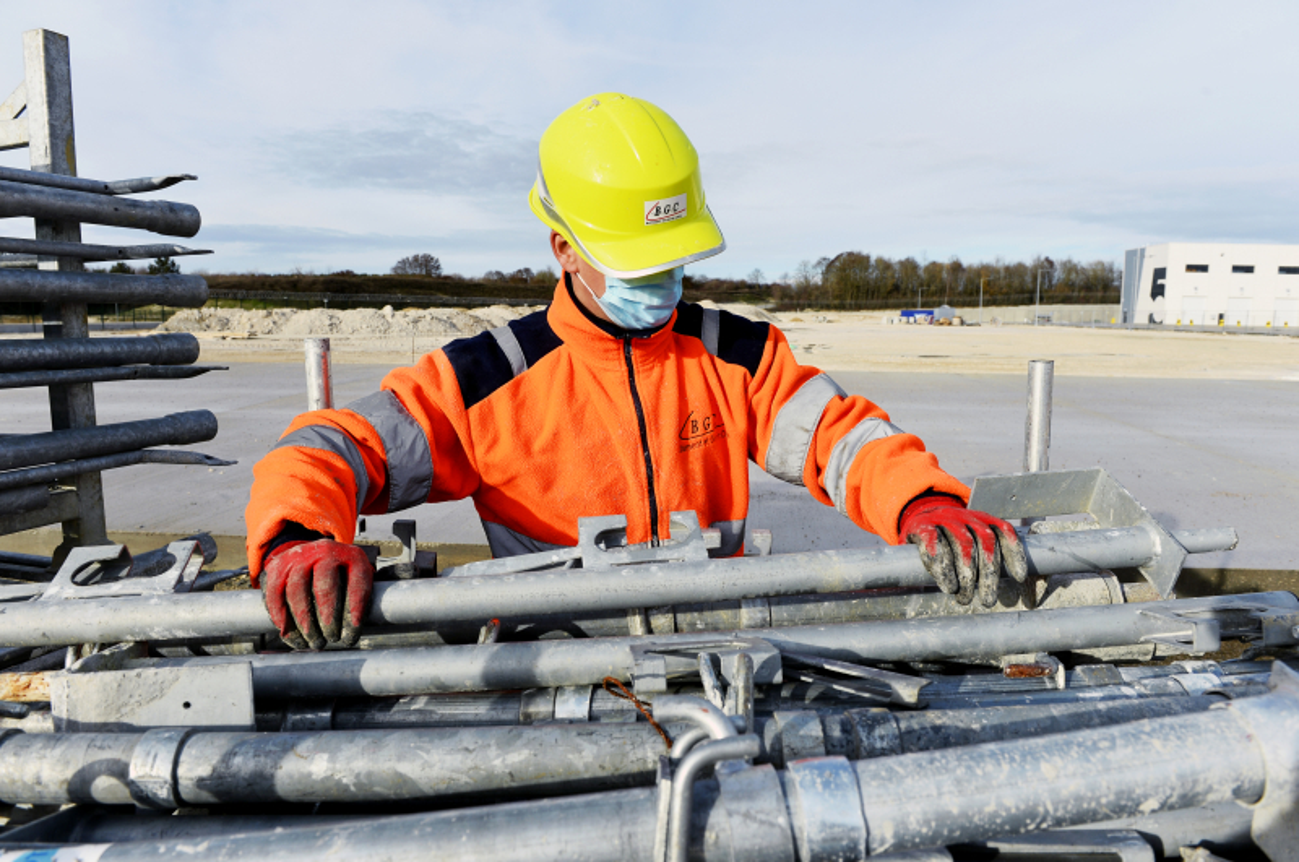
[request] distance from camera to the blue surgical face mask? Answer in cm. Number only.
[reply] 118.3
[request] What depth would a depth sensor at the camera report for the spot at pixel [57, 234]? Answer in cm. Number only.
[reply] 169.8
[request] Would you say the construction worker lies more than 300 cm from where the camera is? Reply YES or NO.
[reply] NO.
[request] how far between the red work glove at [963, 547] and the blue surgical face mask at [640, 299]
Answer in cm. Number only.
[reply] 52.4
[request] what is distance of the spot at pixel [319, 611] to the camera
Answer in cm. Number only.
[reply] 81.5
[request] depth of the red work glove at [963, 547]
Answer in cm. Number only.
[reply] 86.6
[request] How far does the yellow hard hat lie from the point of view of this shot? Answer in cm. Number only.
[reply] 114.4
